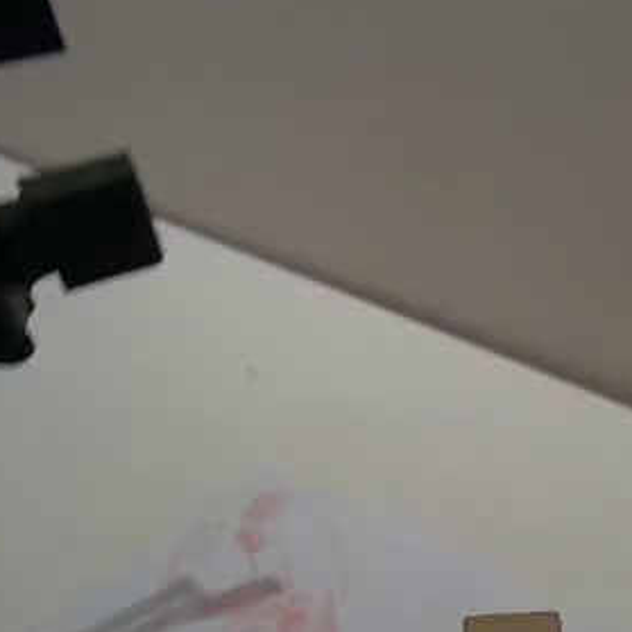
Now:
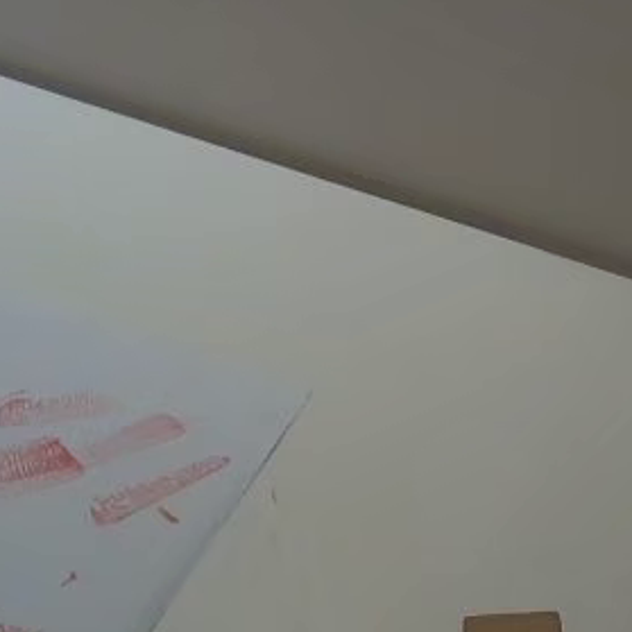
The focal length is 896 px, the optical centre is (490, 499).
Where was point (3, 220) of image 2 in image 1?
[616, 559]
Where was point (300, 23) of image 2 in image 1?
out of view
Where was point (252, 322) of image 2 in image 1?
out of view
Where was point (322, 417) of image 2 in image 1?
out of view
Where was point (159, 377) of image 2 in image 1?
out of view
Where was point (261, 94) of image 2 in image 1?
out of view
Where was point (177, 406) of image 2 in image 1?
out of view
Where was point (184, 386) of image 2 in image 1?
out of view
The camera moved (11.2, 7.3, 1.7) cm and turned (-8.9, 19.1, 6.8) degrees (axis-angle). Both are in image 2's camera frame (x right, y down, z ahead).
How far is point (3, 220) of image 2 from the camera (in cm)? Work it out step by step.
In image 1: (616, 559)
Lens distortion: small
With the camera's turn undone = (616, 559) rotated by (8.9, -19.1, -6.8) degrees = (312, 421)
Parallax in x = 312 - 3 = 309 px
Pixels from centre = 312 - 490 = -178 px
Depth = (focal length × move right - pixels from centre × move ahead) / parallax = (896 × 11.2 - (-178) × 1.7) / 309 = (10035.2 - (-302.6)) / 309 = 10337.8 / 309 = 33.5 cm
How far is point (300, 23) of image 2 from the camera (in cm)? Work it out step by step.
In image 1: out of view, so can't triangulate
Estimated depth ≈ 34.0 cm
